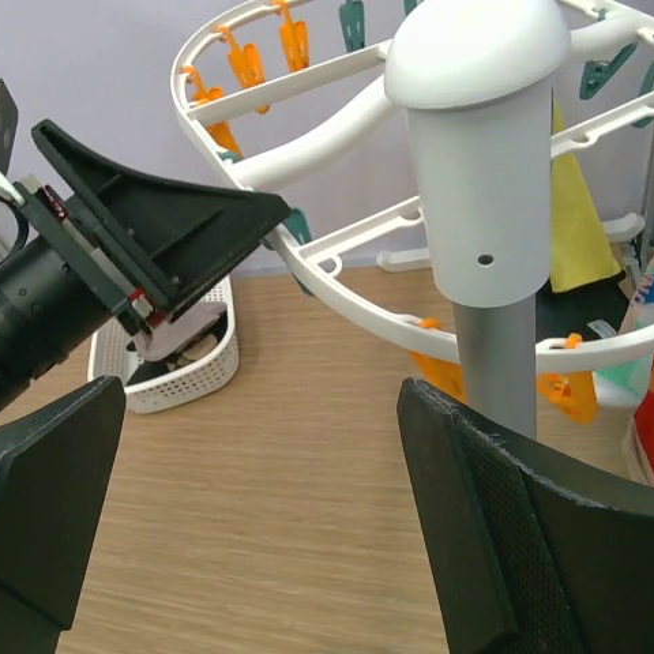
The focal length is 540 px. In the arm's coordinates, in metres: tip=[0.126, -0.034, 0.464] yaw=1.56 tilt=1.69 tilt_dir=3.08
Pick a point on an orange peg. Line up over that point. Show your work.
Orange peg: at (294, 30)
Spot straight below the gripper: below the picture
Offset right in the picture: about 0.023 m
Offset up in the picture: about 0.396 m
Picture right, in the arm's axes = (cos(yaw), sin(yaw)) = (cos(1.56), sin(1.56)) = (0.011, 1.000)
Picture up, in the arm's axes = (-sin(yaw), cos(yaw)) = (-1.000, 0.011)
Move = offset right * picture right + offset up * picture up = 0.023 * (0.011, 1.000) + 0.396 * (-1.000, 0.011) = (-0.396, 0.027) m
Goal = tip + move = (0.126, -0.034) + (-0.396, 0.027) = (-0.270, -0.007) m
Distance to move = sqrt((-0.396)^2 + 0.027^2) = 0.397 m
Lined up to begin with (within 0.02 m)? 0.397 >= 0.02, so no
